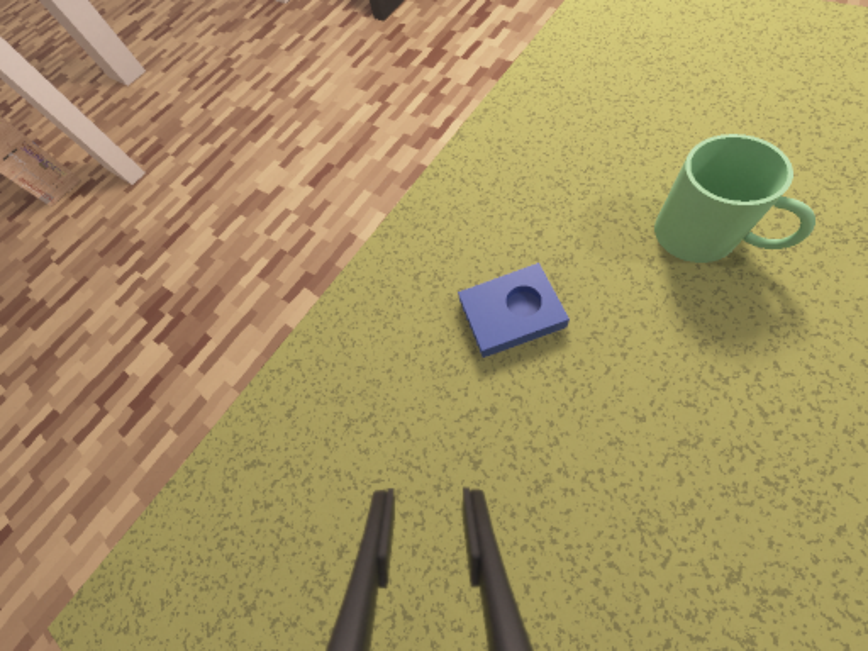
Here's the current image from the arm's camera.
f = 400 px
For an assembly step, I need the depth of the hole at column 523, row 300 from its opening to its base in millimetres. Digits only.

13

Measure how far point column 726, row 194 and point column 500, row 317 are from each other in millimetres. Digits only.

277

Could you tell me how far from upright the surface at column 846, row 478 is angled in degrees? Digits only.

90

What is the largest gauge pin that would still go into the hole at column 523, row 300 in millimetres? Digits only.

37

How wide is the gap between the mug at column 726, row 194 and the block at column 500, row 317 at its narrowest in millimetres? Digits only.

135

